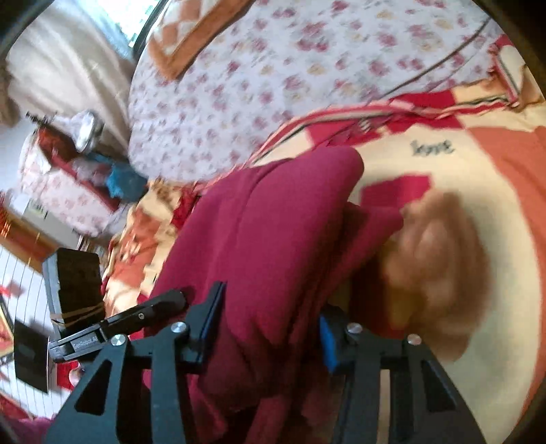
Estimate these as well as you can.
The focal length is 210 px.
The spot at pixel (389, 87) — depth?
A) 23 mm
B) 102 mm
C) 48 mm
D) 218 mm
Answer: D
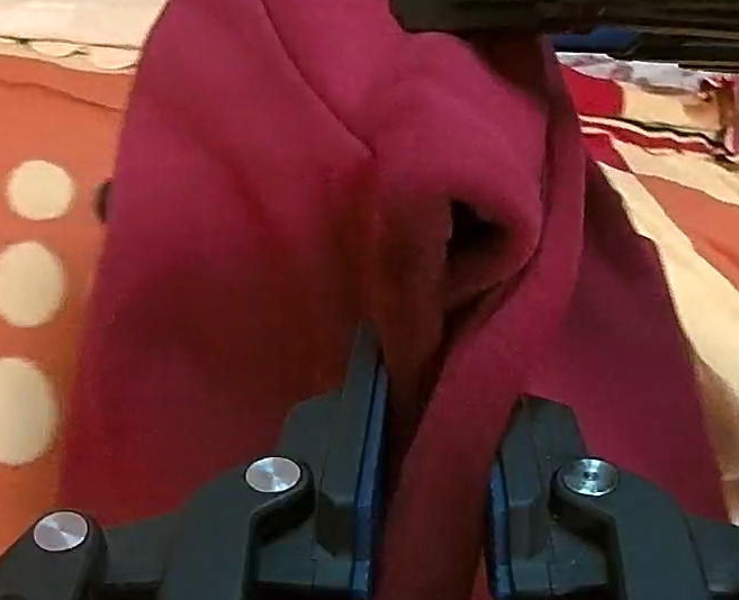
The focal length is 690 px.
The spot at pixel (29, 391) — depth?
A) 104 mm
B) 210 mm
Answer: B
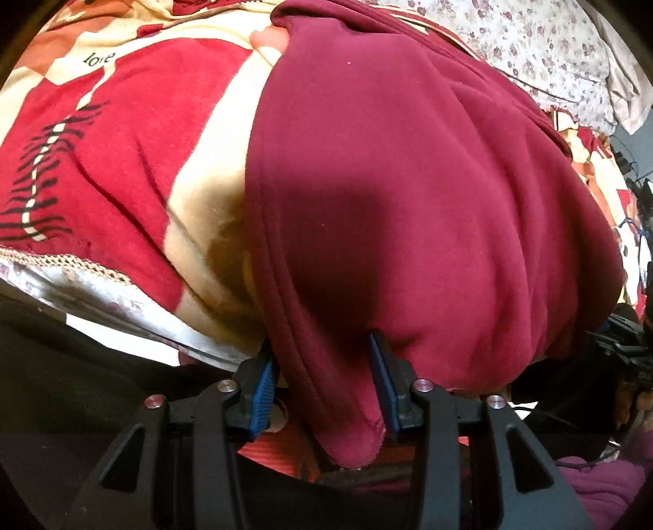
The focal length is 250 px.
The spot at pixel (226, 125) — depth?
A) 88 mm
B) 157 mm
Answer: A
